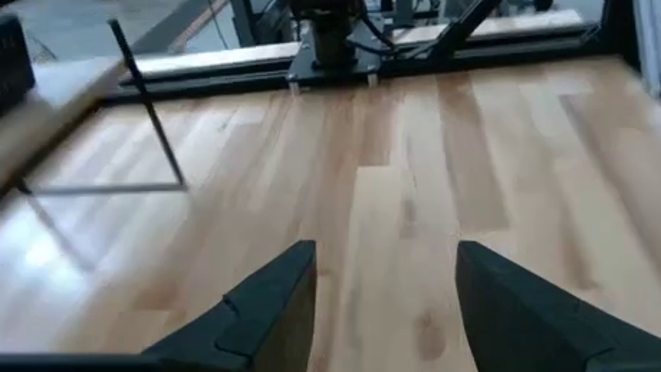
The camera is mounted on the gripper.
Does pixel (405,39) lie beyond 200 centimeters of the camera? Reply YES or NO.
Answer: NO.
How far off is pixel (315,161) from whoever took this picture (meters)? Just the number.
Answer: 0.505
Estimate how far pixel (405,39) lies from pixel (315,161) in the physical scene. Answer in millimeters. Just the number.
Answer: 269
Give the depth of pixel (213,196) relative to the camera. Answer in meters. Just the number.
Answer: 0.486
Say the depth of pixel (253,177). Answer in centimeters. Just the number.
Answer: 50.0
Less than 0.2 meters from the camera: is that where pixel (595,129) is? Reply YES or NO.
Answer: NO.
